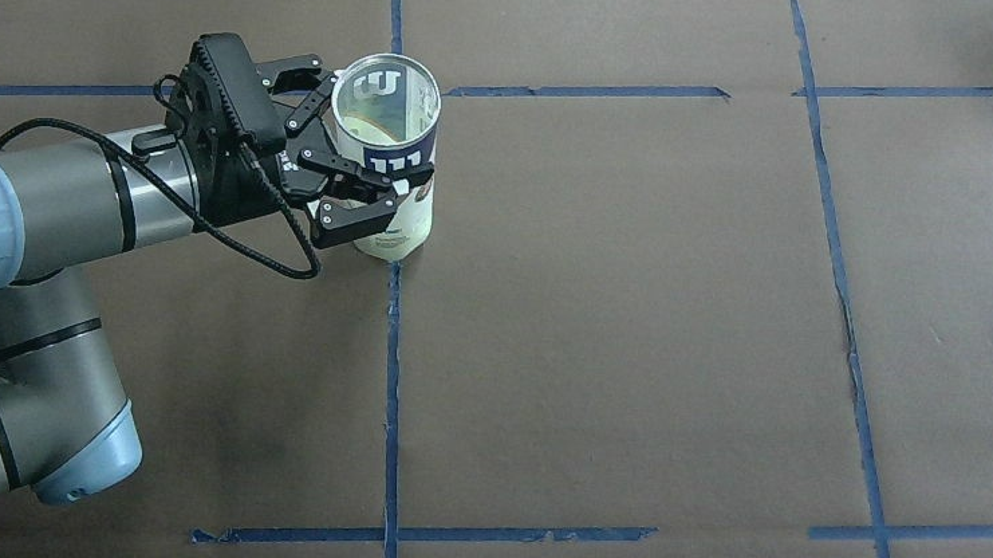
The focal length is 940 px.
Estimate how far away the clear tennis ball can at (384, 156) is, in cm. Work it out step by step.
Actual span ≈ 6.9 cm
Edge pixels: (335, 156), (432, 156)
Span in pixels = 432 - 335 = 97 px
Distance from the camera = focal length × actual span / span in pixels = 940 × 6.9 / 97 = 66.9 cm
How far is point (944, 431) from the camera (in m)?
0.791
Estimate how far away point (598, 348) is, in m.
0.815
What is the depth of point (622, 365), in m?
0.807
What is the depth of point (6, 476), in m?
0.604
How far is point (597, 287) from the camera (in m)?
0.828
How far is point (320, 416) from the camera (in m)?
0.789
